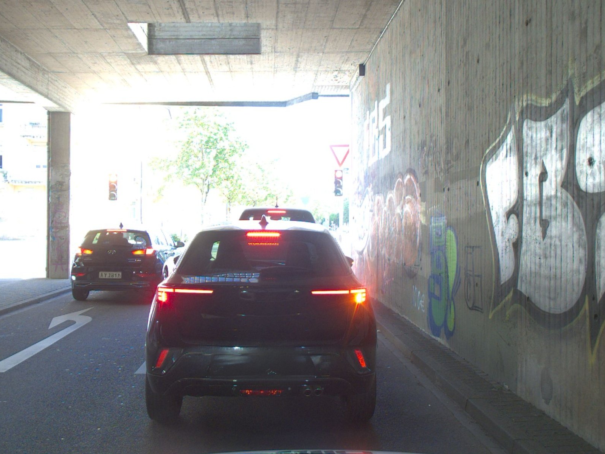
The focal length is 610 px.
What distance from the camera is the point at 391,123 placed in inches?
428

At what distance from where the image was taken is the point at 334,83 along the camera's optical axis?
15.5 meters

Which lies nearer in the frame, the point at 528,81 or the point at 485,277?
the point at 528,81

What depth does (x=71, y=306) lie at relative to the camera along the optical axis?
11040 millimetres

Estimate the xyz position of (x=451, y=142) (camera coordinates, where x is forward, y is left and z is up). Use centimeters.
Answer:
(727, -177, 95)

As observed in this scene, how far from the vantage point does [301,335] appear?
418 cm

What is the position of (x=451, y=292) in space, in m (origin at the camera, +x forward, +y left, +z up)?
(7.34, -1.78, -0.74)

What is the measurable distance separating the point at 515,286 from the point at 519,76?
1.77 m

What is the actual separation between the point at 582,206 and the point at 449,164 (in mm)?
3145

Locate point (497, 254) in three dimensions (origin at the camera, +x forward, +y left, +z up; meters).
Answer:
(5.93, -1.88, -0.25)

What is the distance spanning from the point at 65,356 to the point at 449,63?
560cm

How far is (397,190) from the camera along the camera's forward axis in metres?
10.4

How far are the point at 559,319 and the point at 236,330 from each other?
96.0 inches

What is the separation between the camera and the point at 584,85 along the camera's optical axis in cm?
430

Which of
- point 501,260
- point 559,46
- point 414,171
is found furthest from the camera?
point 414,171

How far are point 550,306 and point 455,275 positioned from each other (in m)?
2.35

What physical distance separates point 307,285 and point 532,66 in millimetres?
2672

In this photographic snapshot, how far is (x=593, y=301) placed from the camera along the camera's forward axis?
4.20m

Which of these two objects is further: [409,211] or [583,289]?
[409,211]

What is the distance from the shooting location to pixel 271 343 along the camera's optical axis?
14.1 feet

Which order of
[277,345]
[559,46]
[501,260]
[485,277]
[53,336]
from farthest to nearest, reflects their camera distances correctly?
[53,336]
[485,277]
[501,260]
[559,46]
[277,345]

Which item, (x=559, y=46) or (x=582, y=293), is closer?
(x=582, y=293)

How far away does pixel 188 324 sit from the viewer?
14.1 feet
